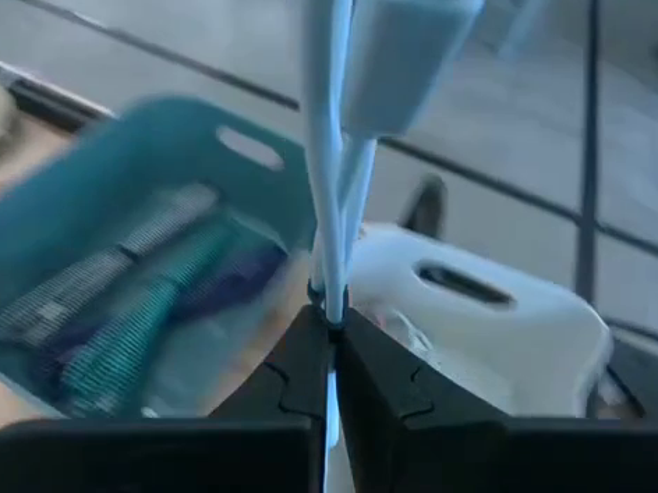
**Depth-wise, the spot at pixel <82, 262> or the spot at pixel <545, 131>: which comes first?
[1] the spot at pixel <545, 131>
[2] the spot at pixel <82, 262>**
2

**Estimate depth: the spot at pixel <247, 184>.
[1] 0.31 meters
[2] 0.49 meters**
1

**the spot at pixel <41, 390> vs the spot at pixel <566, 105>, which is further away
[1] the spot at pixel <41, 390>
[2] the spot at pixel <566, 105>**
2

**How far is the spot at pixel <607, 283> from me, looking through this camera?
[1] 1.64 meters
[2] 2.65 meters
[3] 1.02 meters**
1

